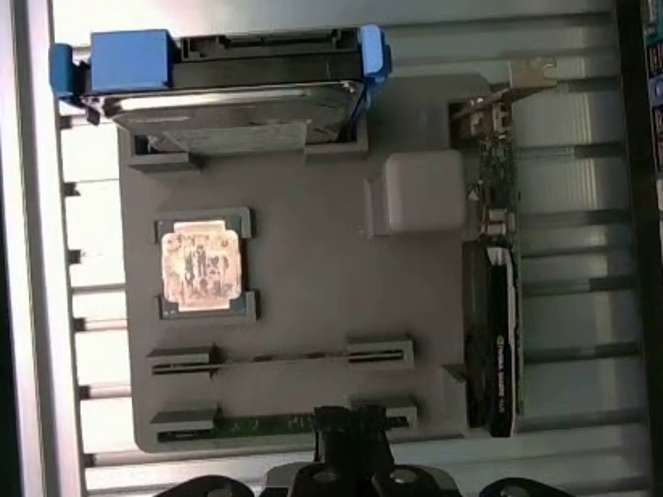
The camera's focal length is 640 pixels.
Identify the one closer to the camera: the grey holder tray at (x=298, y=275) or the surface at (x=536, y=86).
surface at (x=536, y=86)

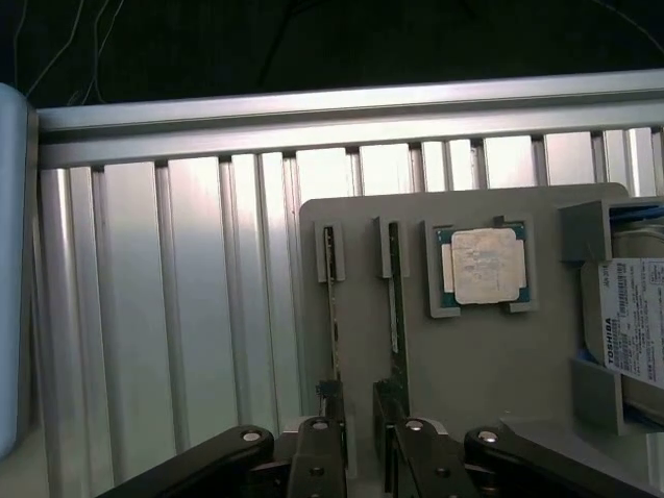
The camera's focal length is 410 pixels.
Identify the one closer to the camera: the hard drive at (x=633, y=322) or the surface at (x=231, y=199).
hard drive at (x=633, y=322)

